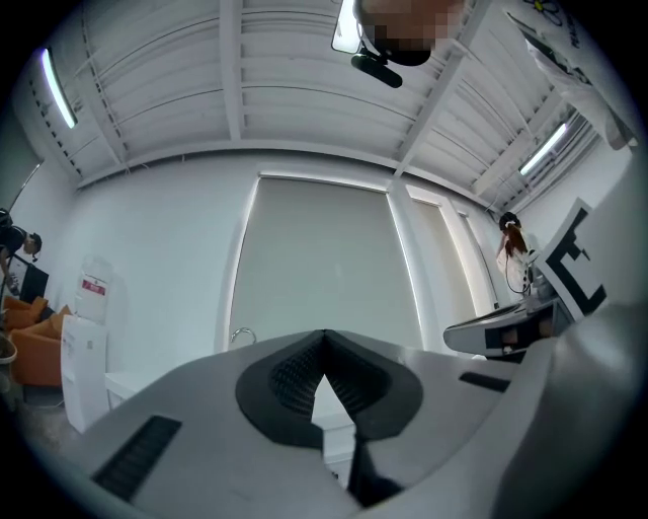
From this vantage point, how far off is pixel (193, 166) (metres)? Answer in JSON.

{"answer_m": 1.198}

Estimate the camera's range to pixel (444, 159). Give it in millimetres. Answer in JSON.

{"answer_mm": 1483}

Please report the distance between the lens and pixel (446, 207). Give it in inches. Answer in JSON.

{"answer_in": 69.3}

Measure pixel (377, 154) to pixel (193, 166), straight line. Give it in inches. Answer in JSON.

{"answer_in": 78.9}

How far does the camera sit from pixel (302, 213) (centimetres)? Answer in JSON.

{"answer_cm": 135.5}

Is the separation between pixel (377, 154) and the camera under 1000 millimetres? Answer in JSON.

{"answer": false}

